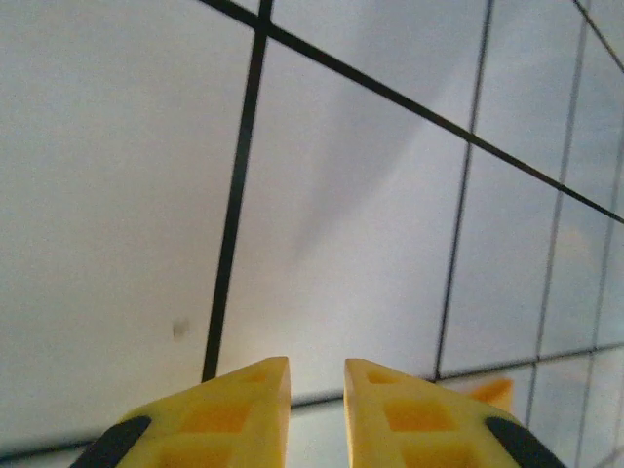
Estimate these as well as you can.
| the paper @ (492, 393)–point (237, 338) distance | 14.5 cm |
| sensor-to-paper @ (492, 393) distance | 18.4 cm |
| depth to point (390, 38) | 12.4 cm |
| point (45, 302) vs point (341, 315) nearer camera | point (45, 302) |
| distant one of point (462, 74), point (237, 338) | point (462, 74) |
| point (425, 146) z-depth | 14.0 cm |
